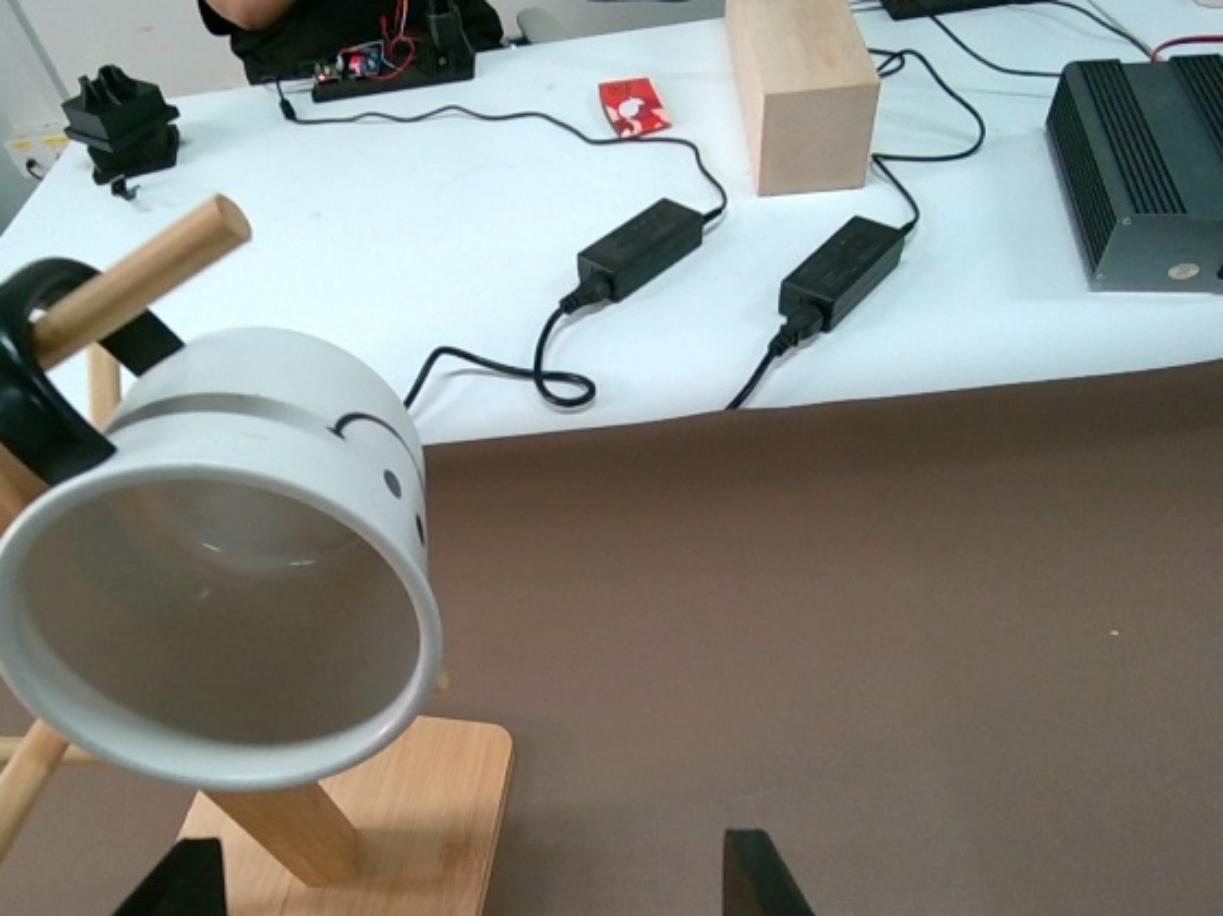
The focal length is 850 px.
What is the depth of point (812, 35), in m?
0.74
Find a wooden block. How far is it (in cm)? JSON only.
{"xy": [803, 88], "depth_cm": 68.5}
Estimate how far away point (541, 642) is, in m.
0.48
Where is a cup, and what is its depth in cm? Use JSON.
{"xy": [232, 589], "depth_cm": 23.1}
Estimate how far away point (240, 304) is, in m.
0.75
